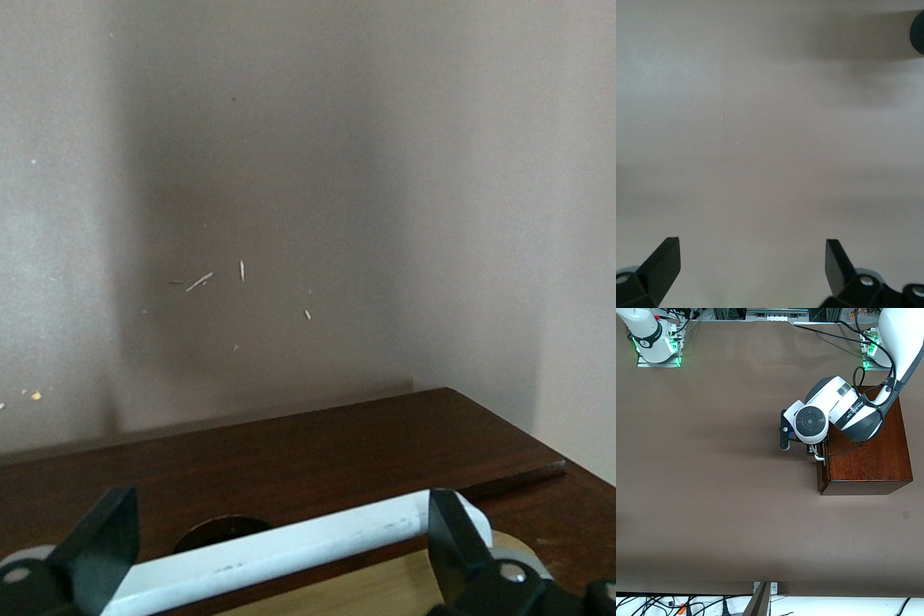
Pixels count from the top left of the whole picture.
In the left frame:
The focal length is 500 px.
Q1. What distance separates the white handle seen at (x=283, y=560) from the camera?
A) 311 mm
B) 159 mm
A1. B

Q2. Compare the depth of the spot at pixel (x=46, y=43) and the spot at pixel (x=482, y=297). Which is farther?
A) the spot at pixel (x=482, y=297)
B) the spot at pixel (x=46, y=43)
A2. A

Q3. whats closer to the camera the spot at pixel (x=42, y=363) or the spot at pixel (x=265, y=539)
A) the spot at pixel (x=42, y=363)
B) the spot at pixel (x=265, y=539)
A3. B

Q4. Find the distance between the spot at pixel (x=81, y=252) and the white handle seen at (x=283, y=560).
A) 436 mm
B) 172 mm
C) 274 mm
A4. B

